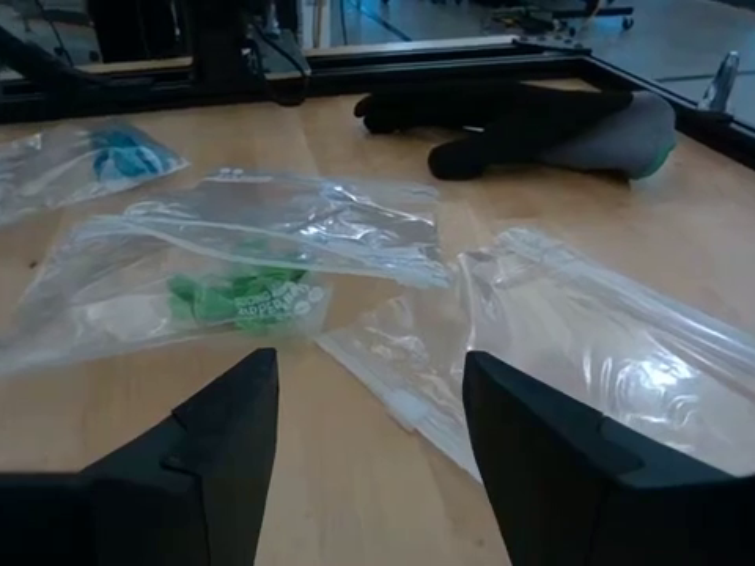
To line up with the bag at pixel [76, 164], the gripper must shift left.
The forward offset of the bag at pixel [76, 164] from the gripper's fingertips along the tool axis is 0.287 meters.
